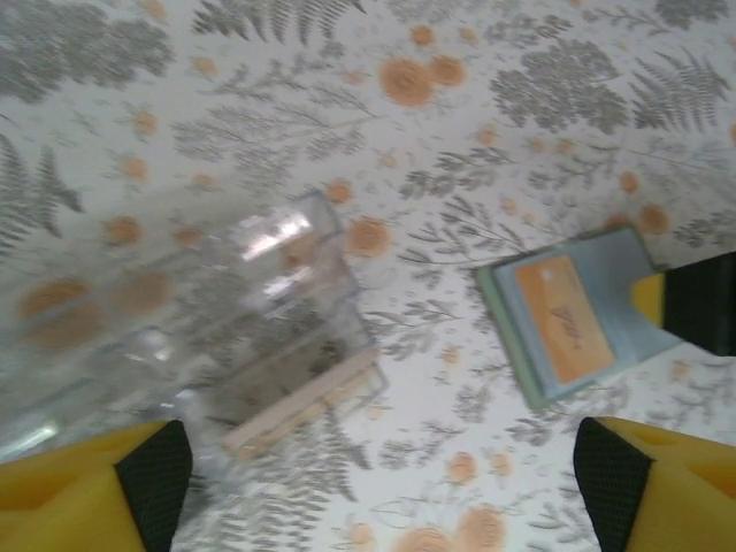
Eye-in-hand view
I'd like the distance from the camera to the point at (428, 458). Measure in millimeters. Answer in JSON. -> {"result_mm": 275}
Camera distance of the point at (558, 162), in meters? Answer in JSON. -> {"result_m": 0.38}
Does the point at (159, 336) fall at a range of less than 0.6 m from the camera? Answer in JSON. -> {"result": true}
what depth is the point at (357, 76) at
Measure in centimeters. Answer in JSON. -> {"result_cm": 35}
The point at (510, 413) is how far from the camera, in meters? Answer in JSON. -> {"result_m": 0.30}
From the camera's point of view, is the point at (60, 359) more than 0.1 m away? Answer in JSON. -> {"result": true}
